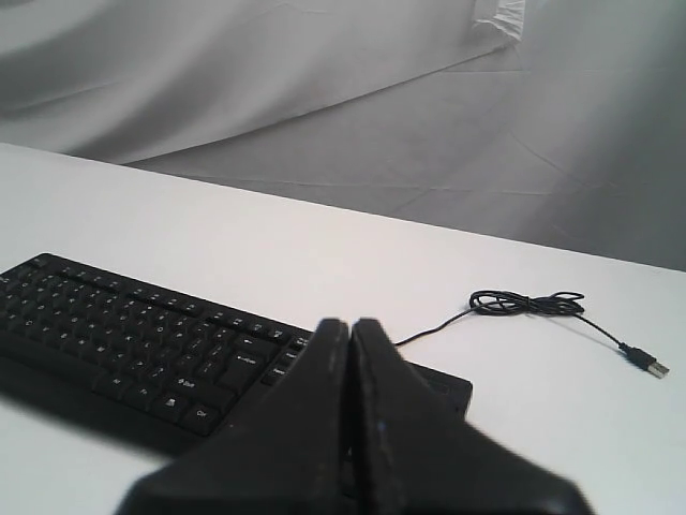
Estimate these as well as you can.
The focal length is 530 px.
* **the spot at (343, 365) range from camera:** 9.4 cm
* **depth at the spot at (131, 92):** 122.7 cm
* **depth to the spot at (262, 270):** 57.0 cm
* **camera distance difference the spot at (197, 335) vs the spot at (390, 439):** 36.1 cm
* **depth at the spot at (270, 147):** 124.1 cm
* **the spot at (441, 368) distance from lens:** 44.2 cm
